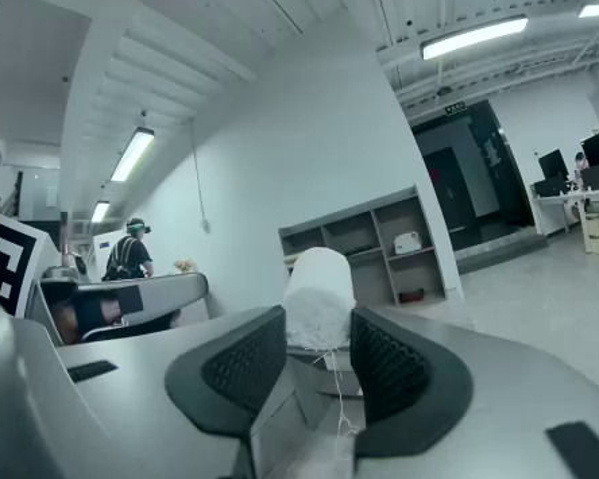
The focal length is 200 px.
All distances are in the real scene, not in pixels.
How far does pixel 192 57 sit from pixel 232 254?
1.710 m

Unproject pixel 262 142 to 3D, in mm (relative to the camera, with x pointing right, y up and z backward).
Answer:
(-301, 738, -1450)

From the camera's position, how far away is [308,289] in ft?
0.356

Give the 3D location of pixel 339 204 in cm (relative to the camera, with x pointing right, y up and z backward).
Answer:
(23.9, 20.9, -119.3)

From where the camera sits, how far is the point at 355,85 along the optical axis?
1.027m

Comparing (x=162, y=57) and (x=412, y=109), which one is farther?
(x=412, y=109)

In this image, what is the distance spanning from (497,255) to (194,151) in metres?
4.418

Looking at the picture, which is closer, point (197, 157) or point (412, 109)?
point (197, 157)

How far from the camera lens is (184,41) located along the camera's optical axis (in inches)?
40.07

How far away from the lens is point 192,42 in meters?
0.942

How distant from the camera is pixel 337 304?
0.107m

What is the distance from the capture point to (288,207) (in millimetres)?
1390

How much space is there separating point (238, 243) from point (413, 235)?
132.6 centimetres

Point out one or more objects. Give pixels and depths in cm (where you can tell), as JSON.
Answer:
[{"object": "person", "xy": [135, 251]}, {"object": "dark doorway", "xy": [462, 181], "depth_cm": 298.4}]

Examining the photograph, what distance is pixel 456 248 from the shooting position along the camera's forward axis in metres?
2.919

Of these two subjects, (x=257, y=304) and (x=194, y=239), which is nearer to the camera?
(x=257, y=304)

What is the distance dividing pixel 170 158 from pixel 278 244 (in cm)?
194.8

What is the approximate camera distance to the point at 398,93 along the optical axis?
6.466 ft
